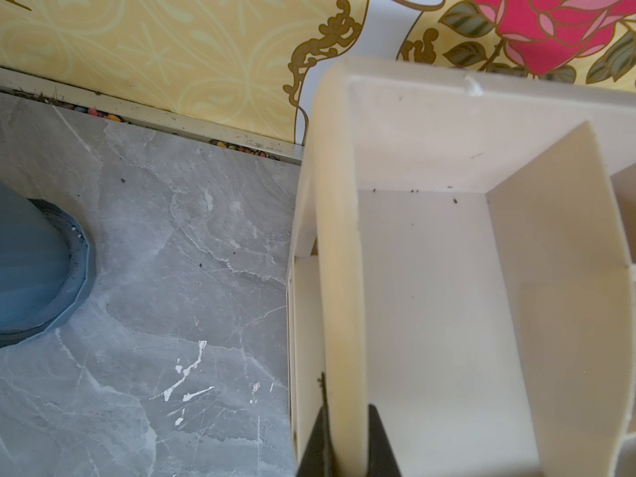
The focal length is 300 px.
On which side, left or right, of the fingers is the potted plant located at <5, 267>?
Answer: Left.
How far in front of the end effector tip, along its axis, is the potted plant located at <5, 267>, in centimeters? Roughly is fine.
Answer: Roughly 12 centimeters.
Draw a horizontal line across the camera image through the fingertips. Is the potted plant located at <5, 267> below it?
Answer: No.
